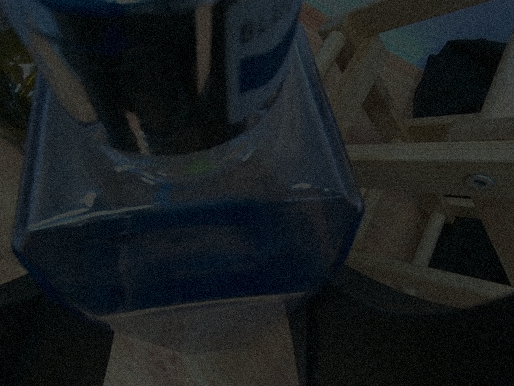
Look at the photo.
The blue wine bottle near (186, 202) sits 9.0 cm from the gripper's fingertips.
